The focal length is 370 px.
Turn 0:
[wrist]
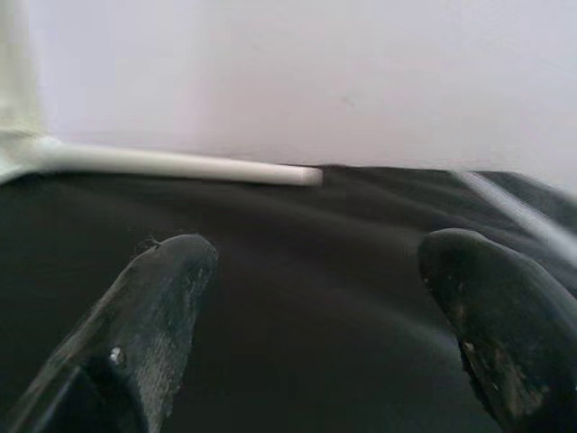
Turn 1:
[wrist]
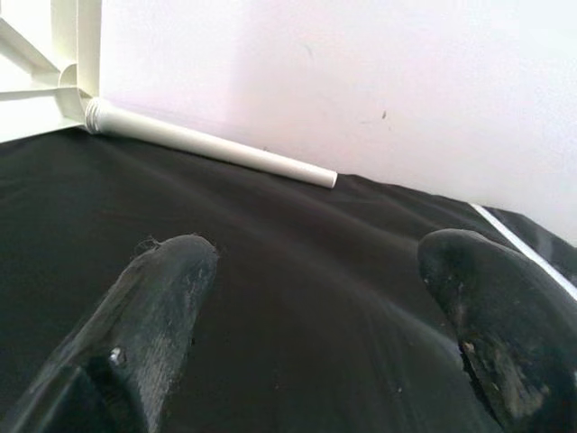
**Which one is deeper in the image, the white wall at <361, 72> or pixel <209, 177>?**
white wall at <361, 72>

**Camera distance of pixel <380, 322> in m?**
0.285

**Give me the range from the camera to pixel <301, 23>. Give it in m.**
0.584

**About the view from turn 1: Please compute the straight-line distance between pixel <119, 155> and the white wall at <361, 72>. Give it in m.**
0.403

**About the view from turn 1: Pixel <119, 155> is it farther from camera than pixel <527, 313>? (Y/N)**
Y

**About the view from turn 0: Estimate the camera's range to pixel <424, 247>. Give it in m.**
0.096

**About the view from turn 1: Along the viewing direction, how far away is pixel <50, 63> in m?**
0.423

